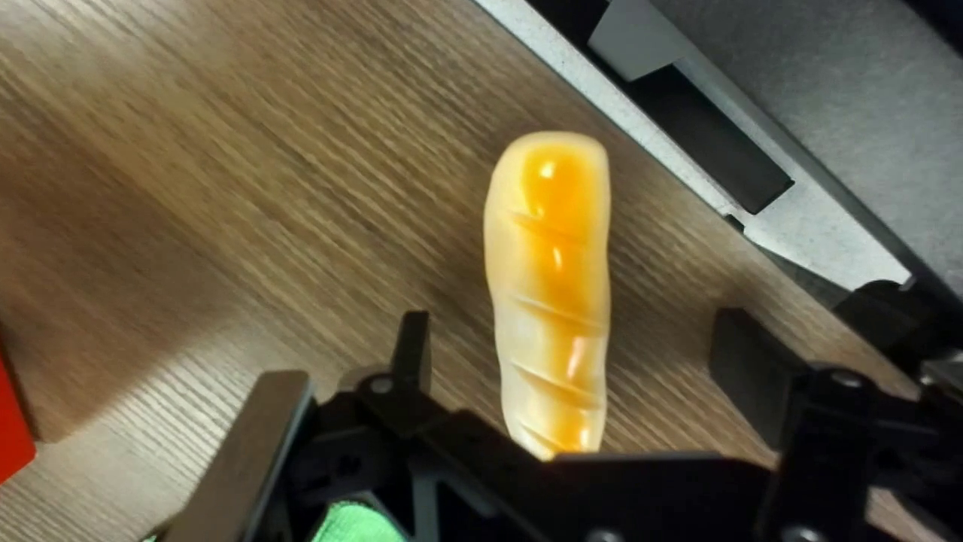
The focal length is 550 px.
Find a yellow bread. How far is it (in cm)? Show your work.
Location: (551, 293)
Opposite edges: (490, 295), (610, 295)
Apparent span = 610 - 490 = 120 px
True span ≈ 3.1 cm
Distance = focal length × true span / apparent span = 550 × 3.1 / 120 = 14.2 cm
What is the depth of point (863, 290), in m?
0.16
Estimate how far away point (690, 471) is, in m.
0.09
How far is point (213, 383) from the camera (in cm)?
18.3
